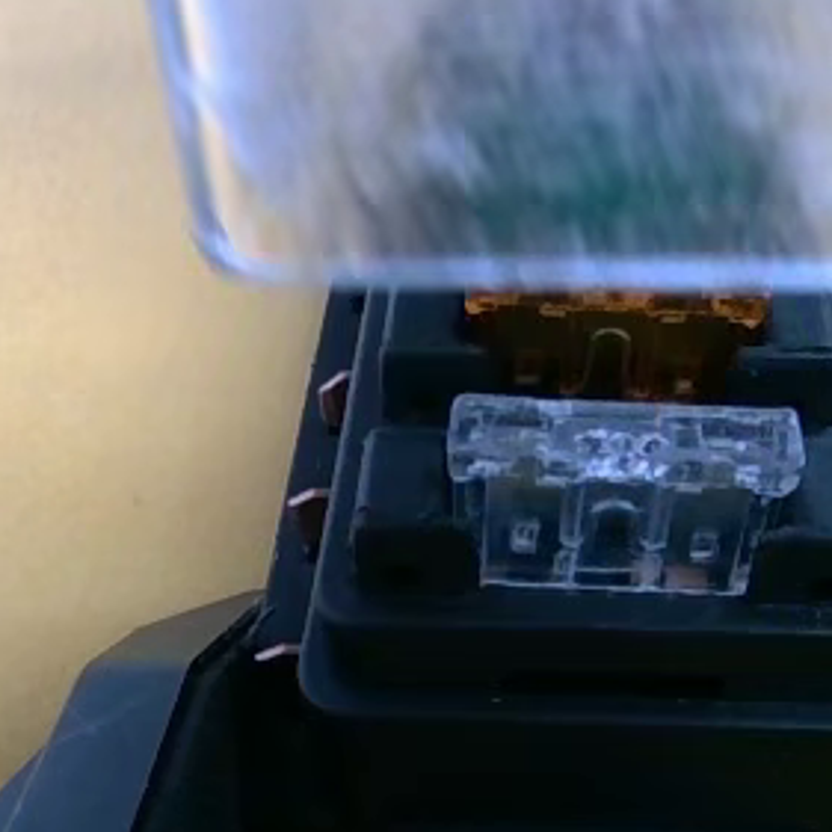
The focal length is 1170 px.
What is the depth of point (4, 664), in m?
0.104
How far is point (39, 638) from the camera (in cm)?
10.6
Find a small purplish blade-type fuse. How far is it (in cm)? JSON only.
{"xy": [578, 492], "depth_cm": 7.3}
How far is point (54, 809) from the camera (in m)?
0.065
